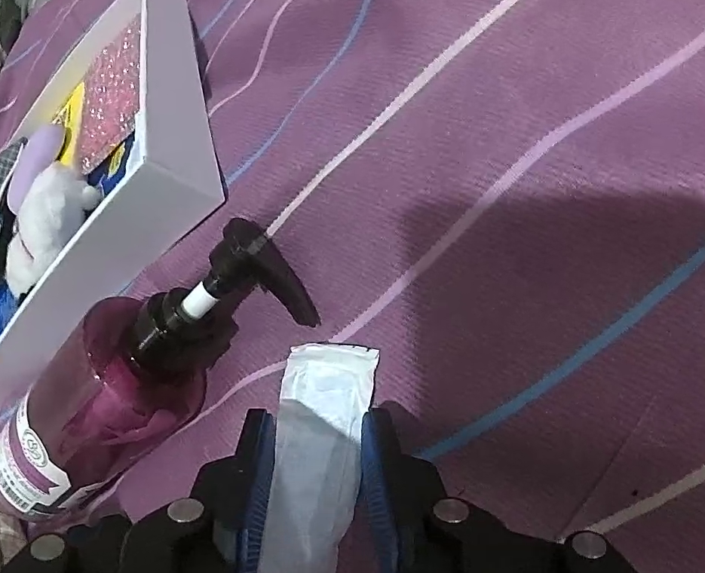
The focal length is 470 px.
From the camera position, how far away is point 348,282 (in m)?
0.133

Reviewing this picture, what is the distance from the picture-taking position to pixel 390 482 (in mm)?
88

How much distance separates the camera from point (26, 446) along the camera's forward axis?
0.484 feet

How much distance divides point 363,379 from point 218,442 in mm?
58

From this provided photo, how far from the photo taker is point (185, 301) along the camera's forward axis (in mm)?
143

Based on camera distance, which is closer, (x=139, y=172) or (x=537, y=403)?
(x=537, y=403)

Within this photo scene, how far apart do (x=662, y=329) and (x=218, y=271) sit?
12.2 cm

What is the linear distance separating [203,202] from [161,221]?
0.018 m

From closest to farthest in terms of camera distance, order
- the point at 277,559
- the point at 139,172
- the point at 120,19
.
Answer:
the point at 277,559
the point at 139,172
the point at 120,19

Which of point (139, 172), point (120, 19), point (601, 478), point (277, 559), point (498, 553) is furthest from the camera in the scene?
point (120, 19)

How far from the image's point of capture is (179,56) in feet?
0.628

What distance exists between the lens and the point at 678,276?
85 millimetres

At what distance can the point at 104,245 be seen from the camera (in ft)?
0.525

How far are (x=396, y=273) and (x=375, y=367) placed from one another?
0.086 feet

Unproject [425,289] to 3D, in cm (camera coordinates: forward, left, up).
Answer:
(11.9, -1.9, -0.1)

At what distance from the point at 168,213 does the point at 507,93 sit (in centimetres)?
12.3

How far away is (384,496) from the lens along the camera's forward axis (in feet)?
0.280

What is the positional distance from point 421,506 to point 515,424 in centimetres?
3.5

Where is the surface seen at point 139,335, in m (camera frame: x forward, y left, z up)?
(0.142, 0.071, -0.016)

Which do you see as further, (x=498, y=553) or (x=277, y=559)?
(x=277, y=559)

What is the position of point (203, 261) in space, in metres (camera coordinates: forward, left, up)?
(0.165, 0.055, 0.010)

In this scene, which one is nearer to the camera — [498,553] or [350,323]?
[498,553]

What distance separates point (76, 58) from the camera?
0.249 m
